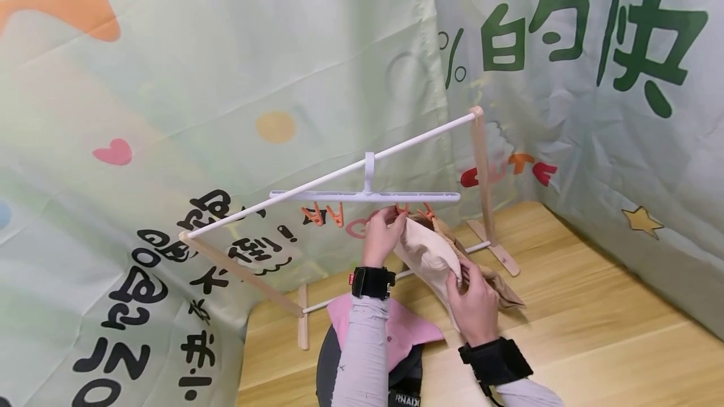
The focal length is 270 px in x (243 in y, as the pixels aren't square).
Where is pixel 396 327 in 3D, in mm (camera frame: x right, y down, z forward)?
(90, 316, 611)

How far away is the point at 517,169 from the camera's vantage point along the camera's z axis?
69.9 centimetres

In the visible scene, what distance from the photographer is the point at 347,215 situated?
0.685 meters

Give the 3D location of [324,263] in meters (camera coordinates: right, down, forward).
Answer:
(-0.103, 0.210, 0.827)

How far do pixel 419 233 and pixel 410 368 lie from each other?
35.4 cm

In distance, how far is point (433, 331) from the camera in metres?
0.593

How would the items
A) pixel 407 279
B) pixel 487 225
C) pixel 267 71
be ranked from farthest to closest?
pixel 407 279, pixel 487 225, pixel 267 71

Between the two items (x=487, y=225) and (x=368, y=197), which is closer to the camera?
(x=368, y=197)

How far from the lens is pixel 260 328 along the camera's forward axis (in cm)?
82.1

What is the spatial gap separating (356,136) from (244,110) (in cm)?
20.0

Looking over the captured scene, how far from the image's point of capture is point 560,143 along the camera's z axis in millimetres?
577

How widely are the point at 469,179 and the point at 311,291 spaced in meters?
0.619

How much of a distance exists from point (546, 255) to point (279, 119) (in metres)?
0.708

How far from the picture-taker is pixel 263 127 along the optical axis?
1.518 feet

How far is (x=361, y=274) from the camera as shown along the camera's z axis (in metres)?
0.444

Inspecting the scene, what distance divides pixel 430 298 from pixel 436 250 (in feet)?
0.950

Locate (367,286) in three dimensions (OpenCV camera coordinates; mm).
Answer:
(16, 150, 433)

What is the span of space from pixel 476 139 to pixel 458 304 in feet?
1.053

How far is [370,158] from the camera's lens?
0.460 m

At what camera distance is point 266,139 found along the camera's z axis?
481 millimetres

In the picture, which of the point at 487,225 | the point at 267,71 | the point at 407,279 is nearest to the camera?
the point at 267,71

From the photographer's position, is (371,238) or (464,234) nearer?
(371,238)

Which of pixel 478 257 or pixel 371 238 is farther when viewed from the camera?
pixel 478 257
